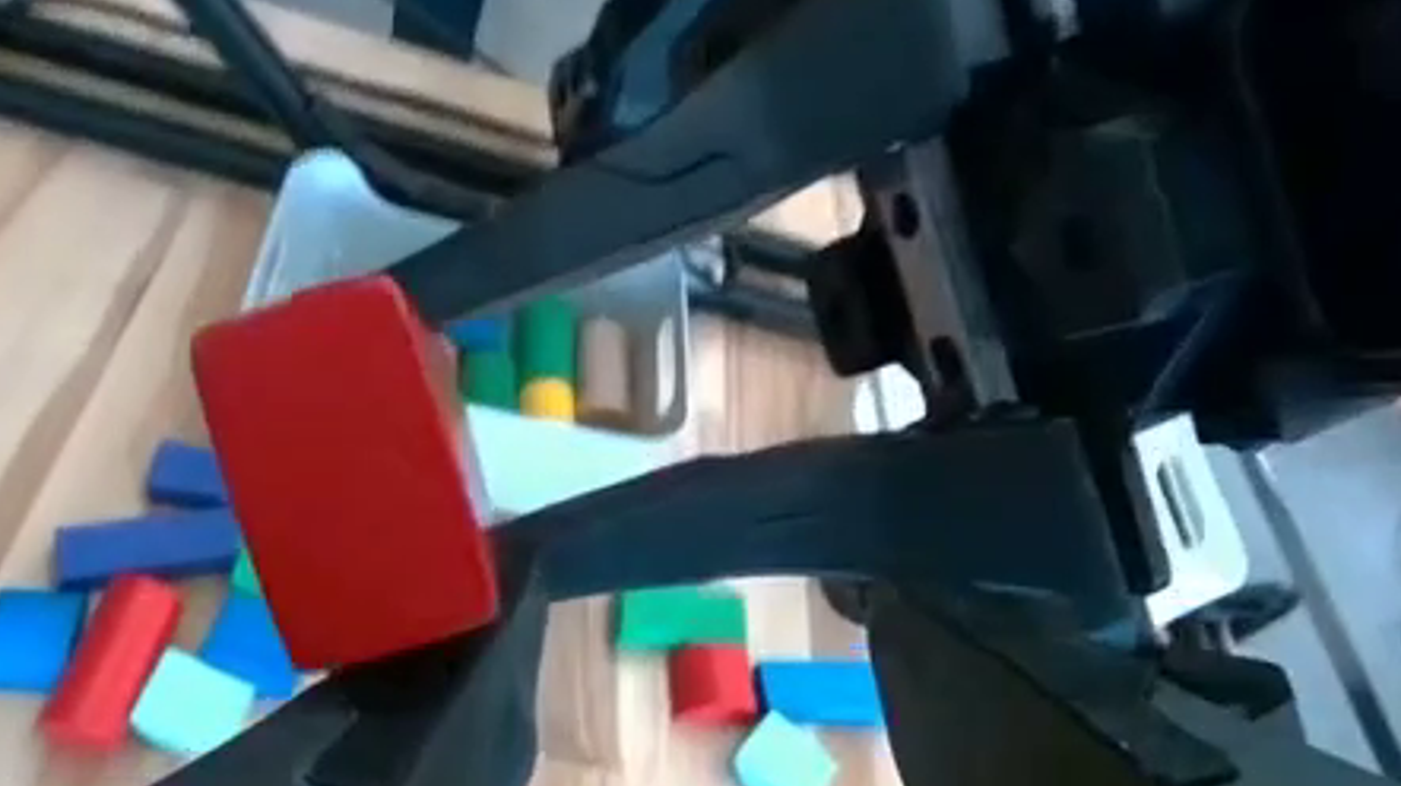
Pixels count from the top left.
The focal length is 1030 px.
Q: Moving straight at a fixed speed, which of the red block at [324, 375] or the green block at [670, 616] would take the camera fewer seconds to touch?
A: the red block
Q: If a vertical crop line were drawn between the green block at [670, 616] and the red block at [324, 375], which side, left or right, should you keep to retain the green block at [670, 616]?
A: right
Q: After the wrist spins the camera half a turn around its viewing axis, where would the green block at [670, 616] be relative to the blue block at [169, 546]: right or left?
A: left
Q: If the image is read out row by row starting from the top, is the blue block at [169, 546] reached after the red block at [324, 375]?
A: yes
Q: If a depth cutoff kept only the closer of the red block at [324, 375] and the green block at [670, 616], would the red block at [324, 375] be cut out?
A: no
Q: Which side of the red block at [324, 375] would you tap to send it away from the middle of the picture, left or right?
A: right
